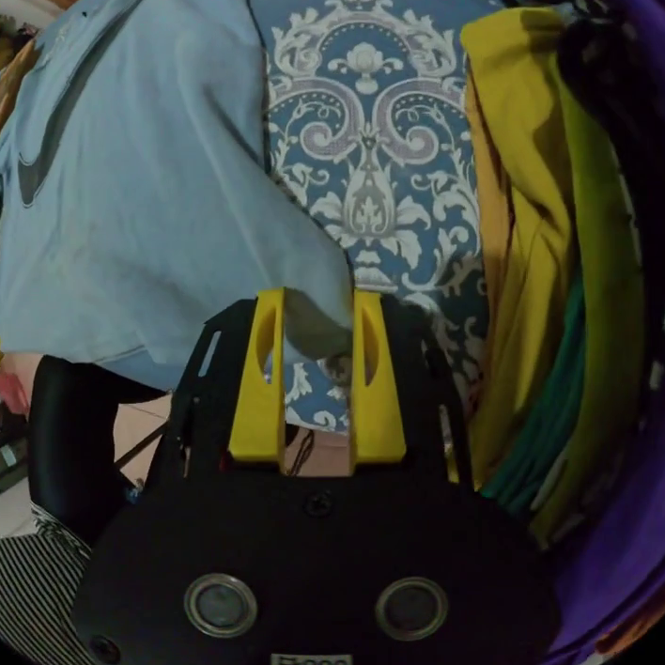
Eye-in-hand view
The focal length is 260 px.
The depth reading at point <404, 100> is 14 cm.
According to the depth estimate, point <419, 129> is 14 cm from the camera.
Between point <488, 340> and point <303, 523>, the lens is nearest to point <303, 523>.
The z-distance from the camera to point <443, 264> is 16 cm.
